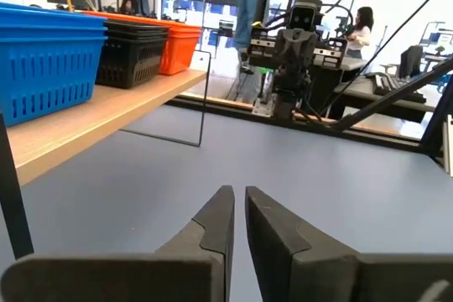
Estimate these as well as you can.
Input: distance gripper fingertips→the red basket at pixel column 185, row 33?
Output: ~344 mm.
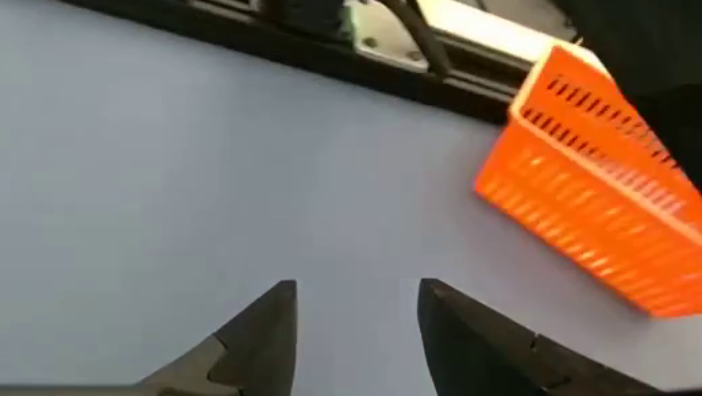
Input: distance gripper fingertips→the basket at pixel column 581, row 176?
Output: ~161 mm.
